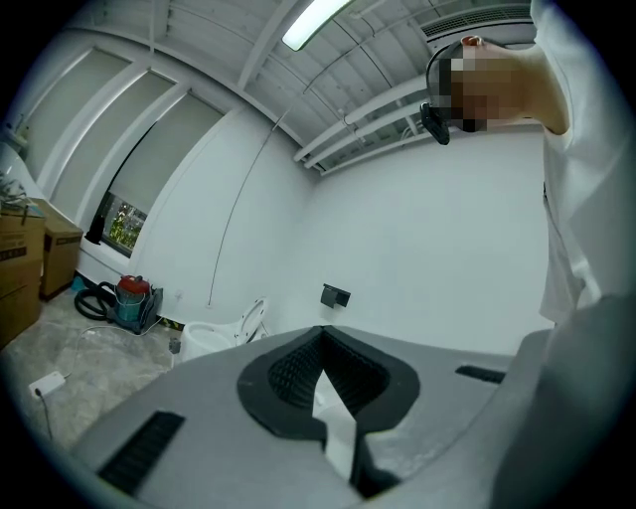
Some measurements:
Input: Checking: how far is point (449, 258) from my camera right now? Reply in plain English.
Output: Point (449, 258) has a depth from the camera of 63.2 cm.
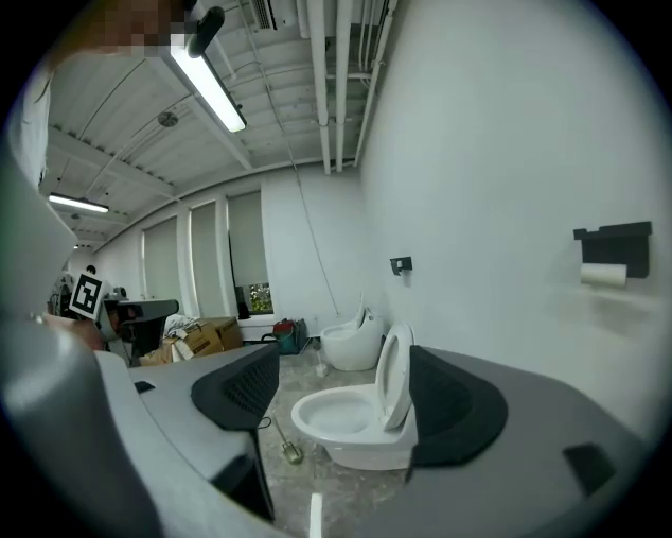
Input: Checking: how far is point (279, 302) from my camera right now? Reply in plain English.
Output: Point (279, 302) has a depth from the camera of 232.0 cm.
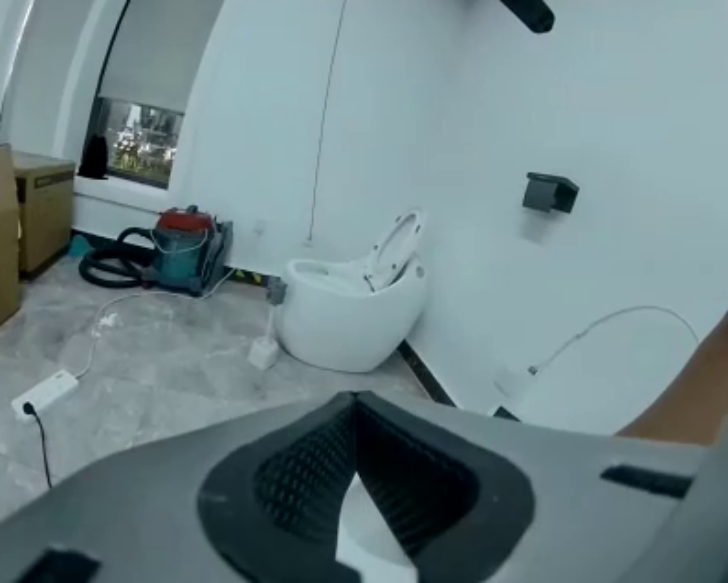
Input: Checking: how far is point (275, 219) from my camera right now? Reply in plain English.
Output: Point (275, 219) has a depth from the camera of 170.0 cm.
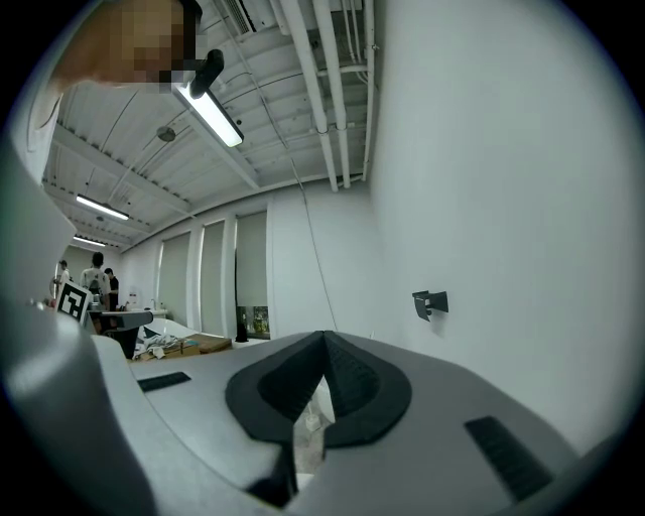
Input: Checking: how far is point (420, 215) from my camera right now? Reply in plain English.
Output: Point (420, 215) has a depth from the camera of 76.2 cm.
